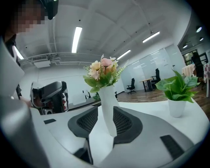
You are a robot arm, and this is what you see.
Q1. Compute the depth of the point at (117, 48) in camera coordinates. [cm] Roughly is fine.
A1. The camera is 289 cm from the point at (117, 48).

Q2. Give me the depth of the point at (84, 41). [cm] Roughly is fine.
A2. I'd say 188 cm.

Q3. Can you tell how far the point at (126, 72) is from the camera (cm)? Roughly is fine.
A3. I'd estimate 359 cm.

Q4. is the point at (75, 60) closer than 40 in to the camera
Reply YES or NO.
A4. NO

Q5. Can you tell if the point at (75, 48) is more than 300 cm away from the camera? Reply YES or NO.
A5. NO

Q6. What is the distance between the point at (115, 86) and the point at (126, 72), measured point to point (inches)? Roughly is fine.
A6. About 52 in.

